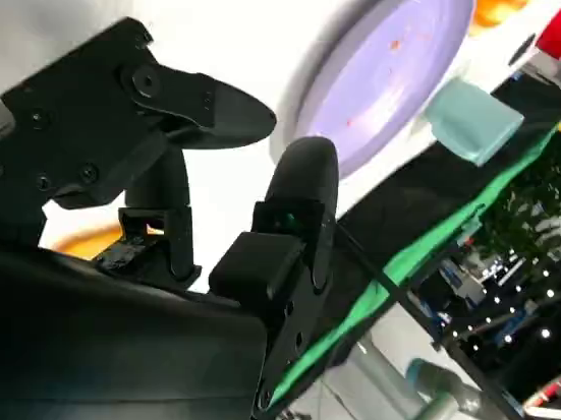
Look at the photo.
[request] How far away from the viewer does the spot at (513, 239) sit?
[reply] Around 333.1 cm.
[request] In three-dimensional space, how far apart are the spot at (263, 95) and the spot at (506, 376)?
[reply] Around 493.8 cm.
[request] Distance from camera: which is greater, the spot at (558, 345) or the spot at (479, 72)?
[reply] The spot at (558, 345).
[request] How far is the spot at (372, 309) from me, looking through this camera?
[reply] Around 96.0 cm.
[request] Determine the distance from the spot at (513, 239) to the spot at (558, 345).
[reply] Around 169.5 cm.
